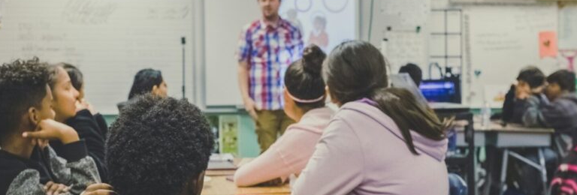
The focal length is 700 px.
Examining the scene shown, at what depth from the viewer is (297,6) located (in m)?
5.59

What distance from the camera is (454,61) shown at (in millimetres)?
6078

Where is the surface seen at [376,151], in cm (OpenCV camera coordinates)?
(23, 14, 182)

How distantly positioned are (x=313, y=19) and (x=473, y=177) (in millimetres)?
2148

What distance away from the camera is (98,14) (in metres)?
5.51

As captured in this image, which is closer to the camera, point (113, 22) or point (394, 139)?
point (394, 139)

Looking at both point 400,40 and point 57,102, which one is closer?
point 57,102

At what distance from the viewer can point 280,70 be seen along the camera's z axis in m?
4.87

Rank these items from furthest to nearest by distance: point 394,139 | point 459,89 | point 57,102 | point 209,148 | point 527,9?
point 527,9, point 459,89, point 57,102, point 394,139, point 209,148

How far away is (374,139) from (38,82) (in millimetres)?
933

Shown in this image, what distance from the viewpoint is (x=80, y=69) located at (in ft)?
17.8

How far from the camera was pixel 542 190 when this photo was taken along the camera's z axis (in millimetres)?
1553

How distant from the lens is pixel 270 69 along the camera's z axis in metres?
4.88

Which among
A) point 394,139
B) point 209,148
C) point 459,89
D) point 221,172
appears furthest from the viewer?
point 459,89

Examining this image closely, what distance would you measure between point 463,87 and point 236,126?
211cm

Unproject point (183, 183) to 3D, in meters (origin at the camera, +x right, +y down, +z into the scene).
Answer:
(-0.17, 0.14, 1.14)

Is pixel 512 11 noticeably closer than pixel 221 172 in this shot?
No

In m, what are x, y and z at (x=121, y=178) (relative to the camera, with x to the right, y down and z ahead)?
(-0.27, 0.13, 1.13)

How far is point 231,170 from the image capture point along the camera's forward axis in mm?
2834

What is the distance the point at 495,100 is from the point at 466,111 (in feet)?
2.30

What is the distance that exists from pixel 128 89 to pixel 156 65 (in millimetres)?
303

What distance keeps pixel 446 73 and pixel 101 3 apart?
2.74 m

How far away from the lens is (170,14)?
5566 millimetres
